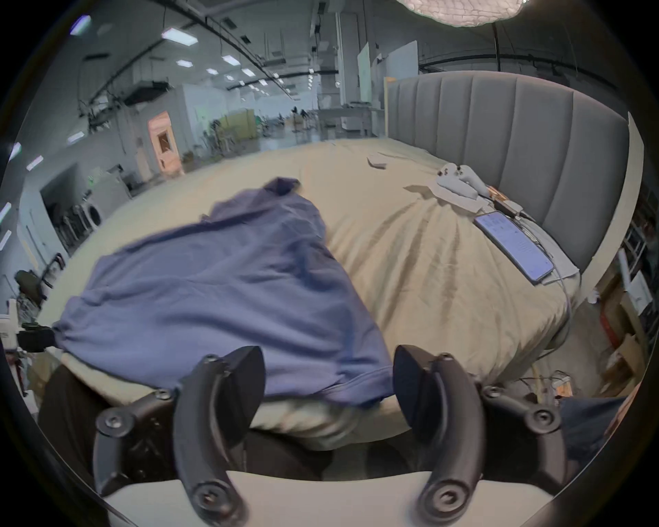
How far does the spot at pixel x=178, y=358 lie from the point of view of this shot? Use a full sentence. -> The spot at pixel x=178, y=358 lies at roughly 140 mm from the camera.
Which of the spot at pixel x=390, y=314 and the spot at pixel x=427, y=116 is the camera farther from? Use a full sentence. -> Of the spot at pixel x=390, y=314 and the spot at pixel x=427, y=116, the more distant from the viewpoint is the spot at pixel x=427, y=116.
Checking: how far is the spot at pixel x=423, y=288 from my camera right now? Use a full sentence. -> From the lens, the spot at pixel x=423, y=288 is about 195 mm away.
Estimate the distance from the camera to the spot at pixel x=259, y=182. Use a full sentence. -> In this image, the depth of the spot at pixel x=259, y=182 is roughly 483 mm.
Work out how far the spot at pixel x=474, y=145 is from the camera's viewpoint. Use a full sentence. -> Relative to the camera, the spot at pixel x=474, y=145 sits at a depth of 407 mm.
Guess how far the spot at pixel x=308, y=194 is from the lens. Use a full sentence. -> In this image, the depth of the spot at pixel x=308, y=194 is roughly 385 mm.
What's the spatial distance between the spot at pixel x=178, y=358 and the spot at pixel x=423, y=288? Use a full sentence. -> The distance separating the spot at pixel x=178, y=358 and the spot at pixel x=423, y=288 is roughly 266 mm.
